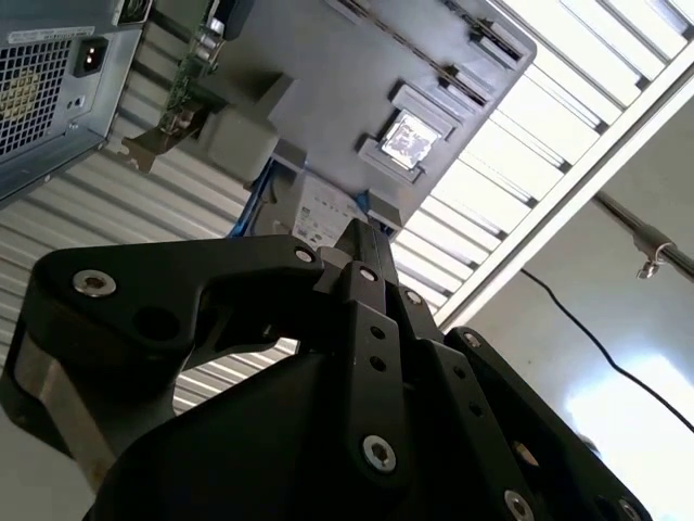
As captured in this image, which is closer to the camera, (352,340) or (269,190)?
(352,340)

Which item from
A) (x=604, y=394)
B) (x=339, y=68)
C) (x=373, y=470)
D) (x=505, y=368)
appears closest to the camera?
(x=373, y=470)

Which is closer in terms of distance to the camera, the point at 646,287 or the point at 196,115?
the point at 196,115

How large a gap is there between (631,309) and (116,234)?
5.407 feet

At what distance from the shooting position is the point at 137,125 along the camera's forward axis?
346mm

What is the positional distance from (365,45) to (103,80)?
196mm

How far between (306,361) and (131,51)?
0.321m

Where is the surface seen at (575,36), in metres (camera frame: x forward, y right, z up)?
(0.311, 0.168, 0.164)

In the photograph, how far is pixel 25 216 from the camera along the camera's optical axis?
38.8 centimetres

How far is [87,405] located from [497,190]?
1.198 feet

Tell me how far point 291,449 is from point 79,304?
38 mm

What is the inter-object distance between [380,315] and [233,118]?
0.474 feet

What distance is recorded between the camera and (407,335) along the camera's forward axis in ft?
0.351

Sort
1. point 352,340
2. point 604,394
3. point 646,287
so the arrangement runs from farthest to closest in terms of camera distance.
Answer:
point 604,394 → point 646,287 → point 352,340

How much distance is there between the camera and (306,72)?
0.317 metres

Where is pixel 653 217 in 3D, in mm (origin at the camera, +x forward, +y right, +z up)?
(1267, 917, 126)

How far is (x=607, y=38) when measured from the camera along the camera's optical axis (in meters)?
0.312

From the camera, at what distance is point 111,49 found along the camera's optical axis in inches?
11.94

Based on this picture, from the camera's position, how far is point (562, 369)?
1.652 meters

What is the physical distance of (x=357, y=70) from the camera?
12.43 inches

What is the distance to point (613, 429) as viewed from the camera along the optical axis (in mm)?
1860

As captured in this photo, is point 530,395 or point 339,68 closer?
point 530,395

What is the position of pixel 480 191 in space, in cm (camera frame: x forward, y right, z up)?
(37.5, 11.8, 6.0)
